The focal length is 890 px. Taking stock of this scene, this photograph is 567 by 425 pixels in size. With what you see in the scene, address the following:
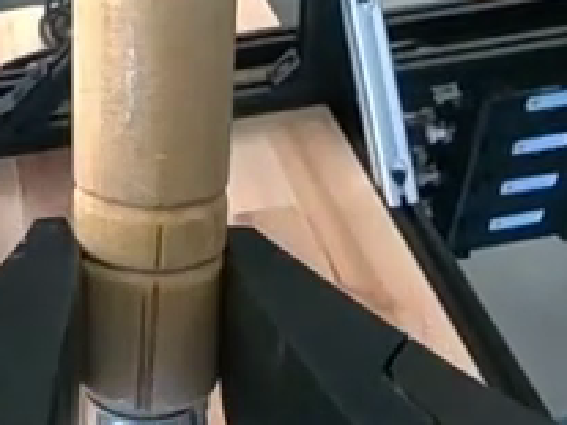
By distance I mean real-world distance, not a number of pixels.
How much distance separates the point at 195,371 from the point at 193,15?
0.04m

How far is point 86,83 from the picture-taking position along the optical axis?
8.8 cm

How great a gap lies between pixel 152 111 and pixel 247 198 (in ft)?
1.69

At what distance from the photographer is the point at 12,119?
0.60m

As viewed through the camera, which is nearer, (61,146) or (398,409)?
(398,409)

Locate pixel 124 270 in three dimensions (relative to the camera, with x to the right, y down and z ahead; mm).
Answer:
(-17, 6, 92)

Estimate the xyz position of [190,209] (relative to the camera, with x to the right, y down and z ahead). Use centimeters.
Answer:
(-1.0, 0.0, 9.2)

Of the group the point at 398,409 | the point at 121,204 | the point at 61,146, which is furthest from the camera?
the point at 61,146

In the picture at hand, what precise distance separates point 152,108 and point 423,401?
1.44 inches

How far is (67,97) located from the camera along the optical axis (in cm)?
60.6

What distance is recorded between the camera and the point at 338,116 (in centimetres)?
65.9

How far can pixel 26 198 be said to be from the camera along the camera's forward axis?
0.58 m

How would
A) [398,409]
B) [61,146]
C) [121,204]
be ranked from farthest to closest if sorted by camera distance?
1. [61,146]
2. [121,204]
3. [398,409]

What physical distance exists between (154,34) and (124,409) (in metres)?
0.04

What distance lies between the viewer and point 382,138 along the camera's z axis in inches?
23.88

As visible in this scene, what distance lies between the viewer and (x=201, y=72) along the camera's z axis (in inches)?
3.47

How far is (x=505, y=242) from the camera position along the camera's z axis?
841 millimetres

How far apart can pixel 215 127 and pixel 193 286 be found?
0.02 meters

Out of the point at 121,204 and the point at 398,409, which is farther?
the point at 121,204

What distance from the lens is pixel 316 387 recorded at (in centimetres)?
7.6

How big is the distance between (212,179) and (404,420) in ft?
0.11

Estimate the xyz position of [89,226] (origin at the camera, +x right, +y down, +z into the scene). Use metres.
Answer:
(-0.020, 0.002, 0.093)
